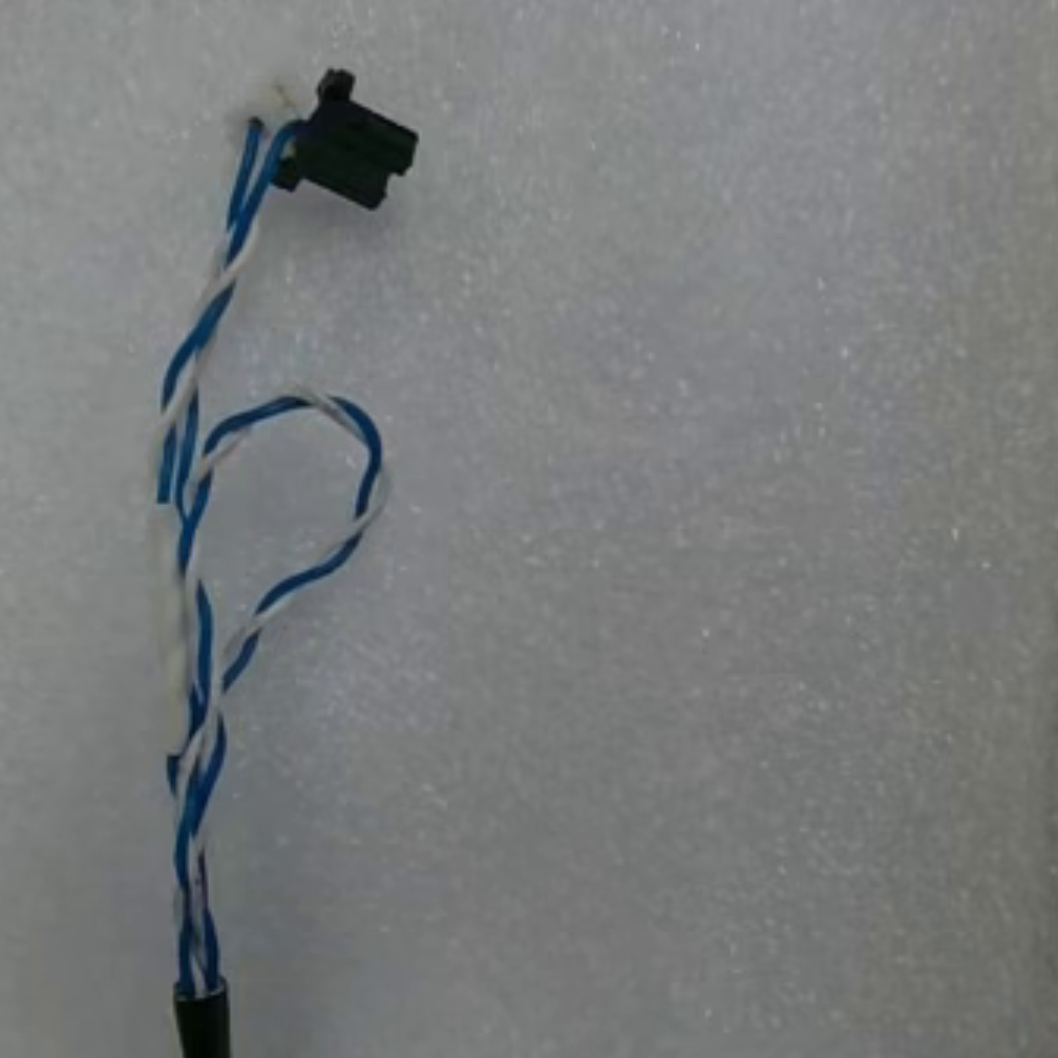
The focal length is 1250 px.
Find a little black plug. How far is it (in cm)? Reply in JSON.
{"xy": [351, 149], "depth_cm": 11.3}
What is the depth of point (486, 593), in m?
0.122
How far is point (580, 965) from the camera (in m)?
0.124
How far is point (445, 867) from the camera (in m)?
0.124
